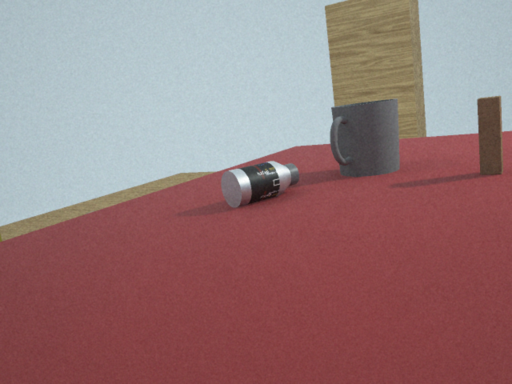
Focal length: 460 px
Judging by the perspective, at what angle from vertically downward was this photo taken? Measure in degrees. 79
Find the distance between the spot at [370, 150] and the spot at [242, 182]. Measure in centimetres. 21.3
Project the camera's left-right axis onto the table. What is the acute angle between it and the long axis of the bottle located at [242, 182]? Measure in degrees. 35
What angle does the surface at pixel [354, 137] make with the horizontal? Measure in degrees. 88
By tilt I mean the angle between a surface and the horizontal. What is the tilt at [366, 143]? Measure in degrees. 88
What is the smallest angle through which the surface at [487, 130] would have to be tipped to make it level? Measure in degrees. 90
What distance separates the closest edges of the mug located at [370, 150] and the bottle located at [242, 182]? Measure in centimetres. 6.7
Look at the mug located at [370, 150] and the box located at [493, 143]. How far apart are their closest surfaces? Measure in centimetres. 11.8
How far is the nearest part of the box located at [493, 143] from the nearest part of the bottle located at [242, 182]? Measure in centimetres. 22.8
